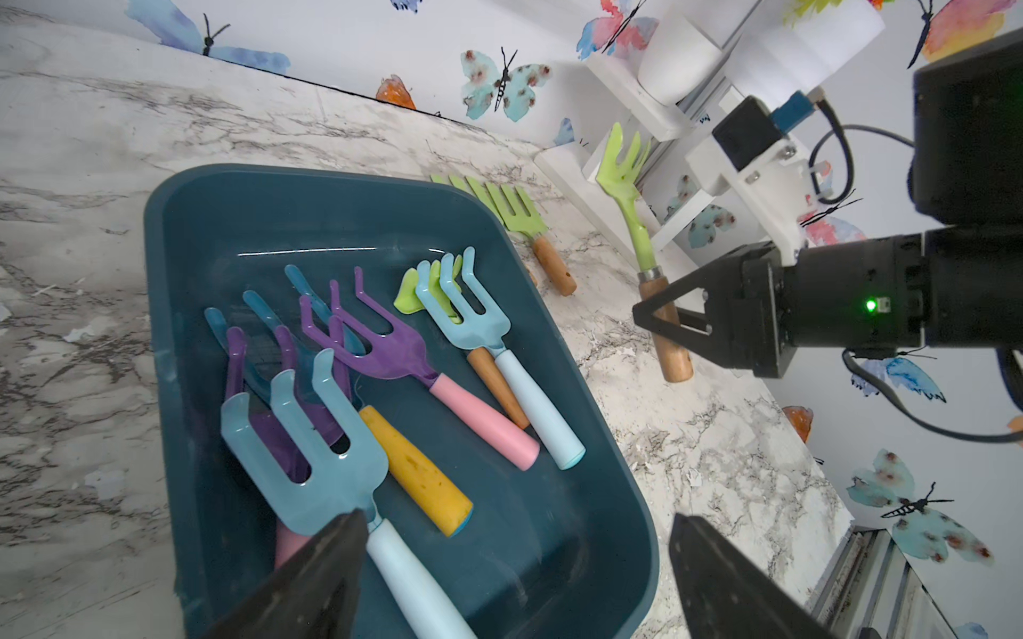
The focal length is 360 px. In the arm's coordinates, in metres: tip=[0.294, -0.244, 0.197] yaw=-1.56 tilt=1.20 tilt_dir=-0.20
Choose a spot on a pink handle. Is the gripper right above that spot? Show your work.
Pink handle: at (481, 418)
Spot straight below the gripper: (381, 585)
Offset right in the picture ≈ 0.054 m
Offset up in the picture ≈ 0.107 m
Picture right, in the arm's axes = (cos(yaw), sin(yaw)) = (cos(-1.56), sin(-1.56)) = (0.011, -1.000)
Picture up, in the arm's axes = (-sin(yaw), cos(yaw)) = (1.000, 0.011)
Move = offset right · picture right + offset up · picture up = 0.054 · (0.011, -1.000) + 0.107 · (1.000, 0.011) = (0.108, -0.053) m
New position = tip + move = (0.294, -0.244) + (0.108, -0.053) = (0.402, -0.297) m
Length of the move = √(0.108² + (-0.053)²) = 0.120 m
Lined up (within 0.02 m)? 0.120 ≥ 0.02, so no
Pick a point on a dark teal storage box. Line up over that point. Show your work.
Dark teal storage box: at (549, 566)
Spot straight below the gripper: (381, 585)
Offset right in the picture ≈ 0.125 m
Offset up in the picture ≈ 0.018 m
Picture right, in the arm's axes = (cos(yaw), sin(yaw)) = (cos(-1.56), sin(-1.56)) = (0.011, -1.000)
Picture up, in the arm's axes = (-sin(yaw), cos(yaw)) = (1.000, 0.011)
Move = offset right · picture right + offset up · picture up = 0.125 · (0.011, -1.000) + 0.018 · (1.000, 0.011) = (0.019, -0.125) m
New position = tip + move = (0.294, -0.244) + (0.019, -0.125) = (0.313, -0.369) m
Length of the move = √(0.019² + (-0.125)²) = 0.126 m
Lined up to begin with (within 0.02 m)? 0.126 ≥ 0.02, so no
